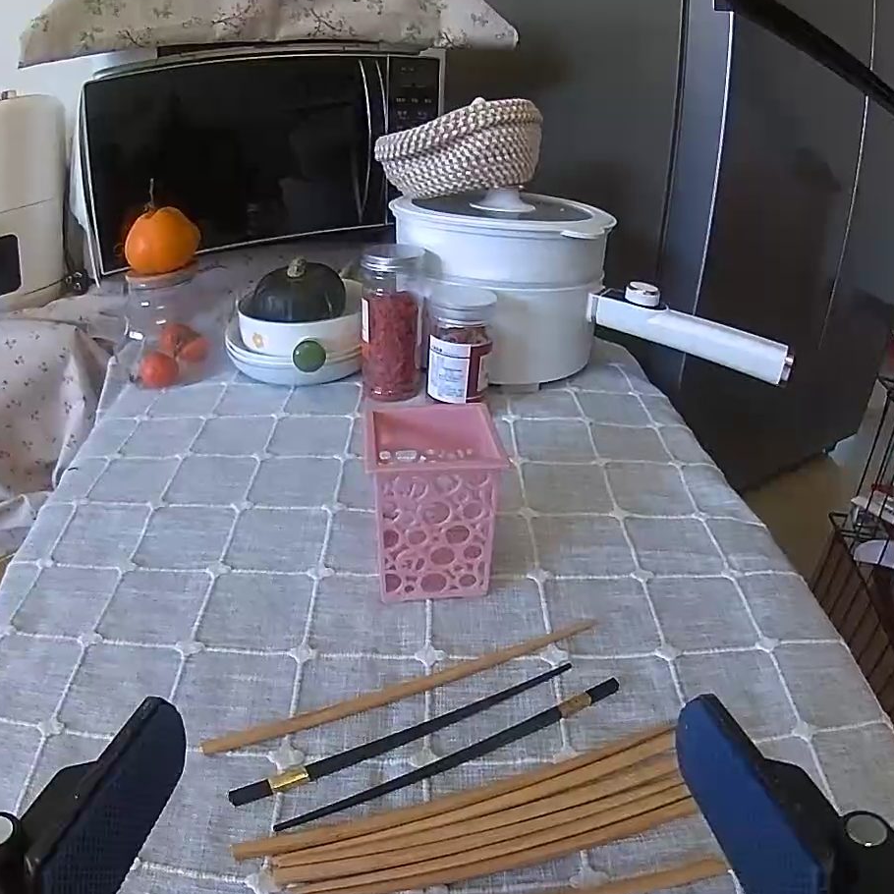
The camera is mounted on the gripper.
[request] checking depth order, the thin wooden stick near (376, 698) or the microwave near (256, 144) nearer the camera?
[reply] the thin wooden stick
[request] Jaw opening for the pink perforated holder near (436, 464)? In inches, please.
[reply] approximately 2.7 in
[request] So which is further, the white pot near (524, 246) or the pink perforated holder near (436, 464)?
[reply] the white pot
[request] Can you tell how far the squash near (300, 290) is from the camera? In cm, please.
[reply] approximately 57.7 cm
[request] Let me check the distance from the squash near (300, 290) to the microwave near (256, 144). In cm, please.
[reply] approximately 22.6 cm
